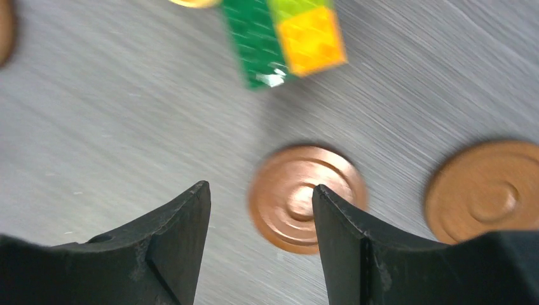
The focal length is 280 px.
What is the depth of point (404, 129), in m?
0.23
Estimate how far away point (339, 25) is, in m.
0.22
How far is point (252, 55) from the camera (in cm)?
17.5
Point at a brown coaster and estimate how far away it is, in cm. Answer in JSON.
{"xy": [304, 166], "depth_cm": 24.7}
